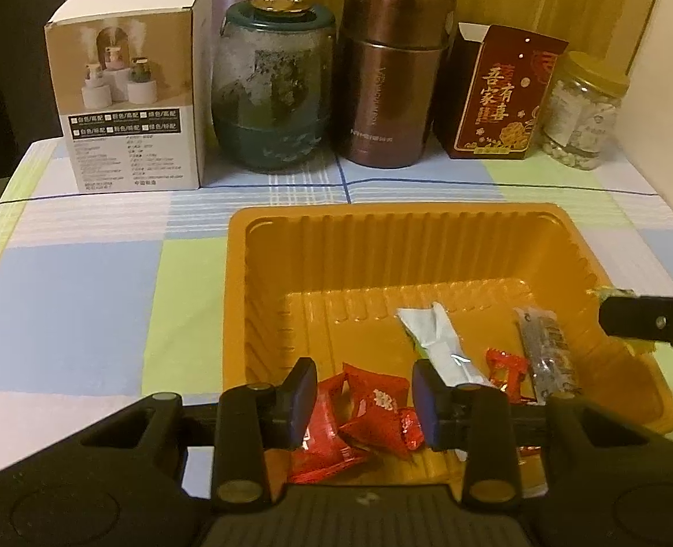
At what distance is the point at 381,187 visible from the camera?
17.13 inches

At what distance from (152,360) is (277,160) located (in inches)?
9.06

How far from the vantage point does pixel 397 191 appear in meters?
0.433

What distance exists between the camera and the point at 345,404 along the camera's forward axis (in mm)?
254

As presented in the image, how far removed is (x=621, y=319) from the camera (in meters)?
0.160

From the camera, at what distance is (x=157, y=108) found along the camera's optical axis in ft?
1.088

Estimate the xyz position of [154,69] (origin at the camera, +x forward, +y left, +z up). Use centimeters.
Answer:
(30.4, 15.2, 16.5)

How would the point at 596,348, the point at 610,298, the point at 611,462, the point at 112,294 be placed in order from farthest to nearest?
1. the point at 112,294
2. the point at 596,348
3. the point at 610,298
4. the point at 611,462

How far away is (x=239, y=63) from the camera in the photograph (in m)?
0.344

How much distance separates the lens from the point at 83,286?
0.312 metres

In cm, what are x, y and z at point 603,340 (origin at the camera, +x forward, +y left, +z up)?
(27.1, -19.5, -5.1)

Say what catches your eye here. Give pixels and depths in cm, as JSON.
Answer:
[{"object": "green jar", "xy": [274, 88], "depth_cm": 35.7}, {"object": "white box", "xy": [138, 88], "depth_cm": 31.4}, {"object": "red box", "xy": [507, 93], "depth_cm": 41.9}, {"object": "white packet", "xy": [444, 341], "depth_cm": 28.3}, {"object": "orange plastic tray", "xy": [274, 266], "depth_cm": 31.5}, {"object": "brown canister", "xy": [395, 70], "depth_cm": 37.9}]

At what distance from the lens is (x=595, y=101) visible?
17.12 inches

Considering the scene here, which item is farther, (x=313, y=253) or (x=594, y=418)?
(x=313, y=253)

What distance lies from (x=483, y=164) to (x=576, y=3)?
0.272m

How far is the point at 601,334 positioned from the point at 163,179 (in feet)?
1.327

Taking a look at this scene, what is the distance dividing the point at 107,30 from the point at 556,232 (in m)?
0.404

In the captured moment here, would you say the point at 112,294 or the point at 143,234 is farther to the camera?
the point at 143,234
